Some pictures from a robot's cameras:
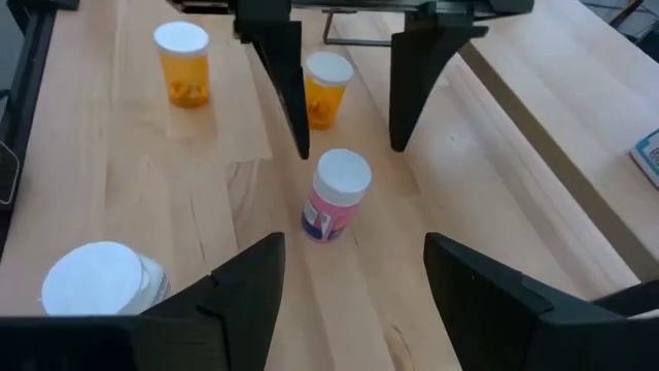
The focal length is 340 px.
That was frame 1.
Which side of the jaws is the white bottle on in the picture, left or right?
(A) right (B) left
B
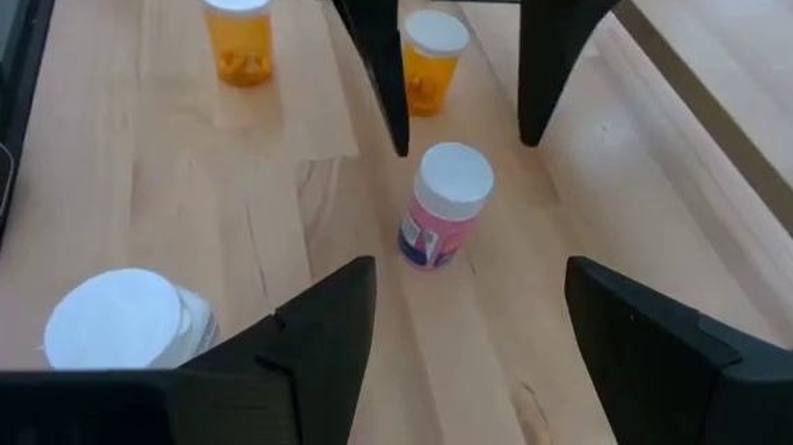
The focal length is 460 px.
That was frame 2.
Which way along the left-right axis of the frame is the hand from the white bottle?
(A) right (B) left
A
